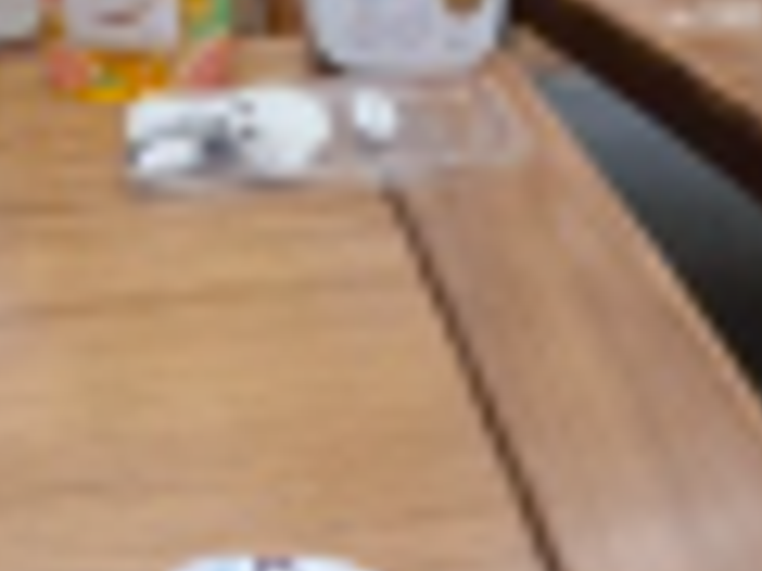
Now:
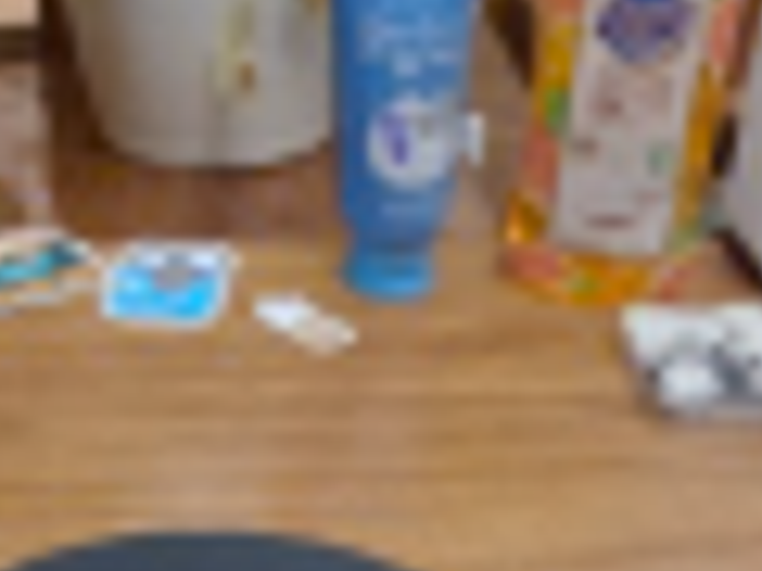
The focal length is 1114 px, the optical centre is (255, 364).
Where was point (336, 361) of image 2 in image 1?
out of view
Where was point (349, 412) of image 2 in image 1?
out of view
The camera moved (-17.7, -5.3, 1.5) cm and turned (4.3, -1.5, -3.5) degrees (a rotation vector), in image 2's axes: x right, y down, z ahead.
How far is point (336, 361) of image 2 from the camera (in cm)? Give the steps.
Same point in image 1: out of view, so can't triangulate
Depth ≈ 41.5 cm
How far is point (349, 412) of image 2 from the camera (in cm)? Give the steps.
Same point in image 1: out of view, so can't triangulate
Depth ≈ 39.0 cm
